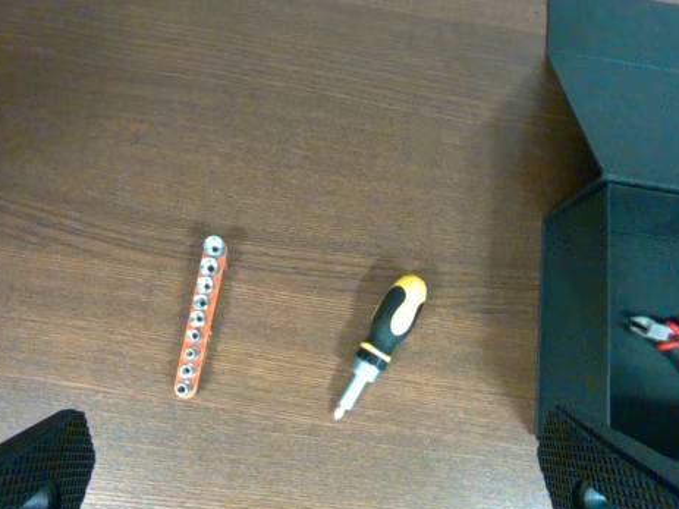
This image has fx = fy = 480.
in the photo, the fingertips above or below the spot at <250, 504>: above
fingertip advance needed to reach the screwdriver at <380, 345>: 8 inches
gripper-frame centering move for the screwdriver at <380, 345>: right by 2 inches, then down by 5 inches
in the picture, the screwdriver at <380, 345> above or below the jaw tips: above
